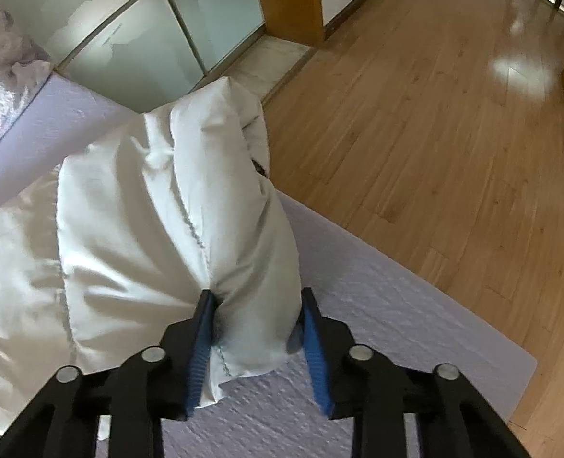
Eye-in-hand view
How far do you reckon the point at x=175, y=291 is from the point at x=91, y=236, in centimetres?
5.5 cm.
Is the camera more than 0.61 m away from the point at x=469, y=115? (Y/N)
Y.
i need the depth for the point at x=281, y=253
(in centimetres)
10.8 cm.
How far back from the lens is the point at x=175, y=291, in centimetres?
11.7 cm.
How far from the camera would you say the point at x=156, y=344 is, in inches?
4.3 in.
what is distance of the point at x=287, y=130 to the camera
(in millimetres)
1005 mm.
